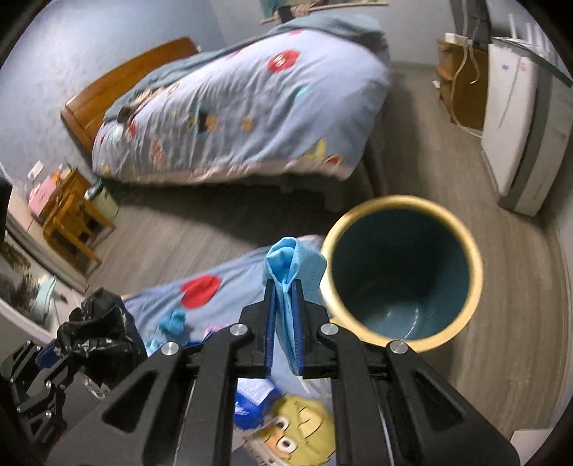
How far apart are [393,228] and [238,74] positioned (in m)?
0.504

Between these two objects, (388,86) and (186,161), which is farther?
(186,161)

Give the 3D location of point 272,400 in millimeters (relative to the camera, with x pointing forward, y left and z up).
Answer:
(220, 14, -208)

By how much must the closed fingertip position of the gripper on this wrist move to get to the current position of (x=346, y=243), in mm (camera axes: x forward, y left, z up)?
(239, -107, 22)

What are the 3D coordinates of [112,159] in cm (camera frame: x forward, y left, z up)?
(104.8, 110.7, 48.7)

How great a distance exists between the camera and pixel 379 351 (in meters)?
0.071

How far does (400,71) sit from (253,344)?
2.699 meters

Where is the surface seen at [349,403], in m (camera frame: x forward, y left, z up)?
(0.045, -0.018, -0.045)

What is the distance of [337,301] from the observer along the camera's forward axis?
276mm

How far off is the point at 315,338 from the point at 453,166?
986 millimetres

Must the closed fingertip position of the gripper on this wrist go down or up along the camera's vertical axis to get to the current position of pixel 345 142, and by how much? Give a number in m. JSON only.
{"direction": "up", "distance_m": 0.176}

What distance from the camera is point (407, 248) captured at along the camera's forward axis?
0.405m

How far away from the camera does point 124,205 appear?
4.314ft

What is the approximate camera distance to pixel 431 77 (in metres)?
1.403

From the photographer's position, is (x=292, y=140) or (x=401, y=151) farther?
(x=401, y=151)

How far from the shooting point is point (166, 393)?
46mm

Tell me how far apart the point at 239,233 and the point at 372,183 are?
486 millimetres

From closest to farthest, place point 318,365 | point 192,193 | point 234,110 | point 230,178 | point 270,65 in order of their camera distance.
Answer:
point 318,365 → point 270,65 → point 234,110 → point 230,178 → point 192,193

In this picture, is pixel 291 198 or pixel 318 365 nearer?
pixel 318 365

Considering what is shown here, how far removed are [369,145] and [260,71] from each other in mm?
298

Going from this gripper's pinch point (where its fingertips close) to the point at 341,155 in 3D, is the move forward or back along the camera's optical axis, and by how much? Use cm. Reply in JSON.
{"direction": "forward", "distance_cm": 18.4}

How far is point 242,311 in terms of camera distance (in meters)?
0.095

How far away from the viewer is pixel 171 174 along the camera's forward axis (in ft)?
2.576

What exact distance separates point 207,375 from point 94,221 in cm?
192.2

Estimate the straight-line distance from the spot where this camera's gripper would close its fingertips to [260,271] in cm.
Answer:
24.5

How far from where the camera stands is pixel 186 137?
24.56 inches

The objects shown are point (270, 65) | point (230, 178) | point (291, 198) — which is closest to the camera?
point (270, 65)
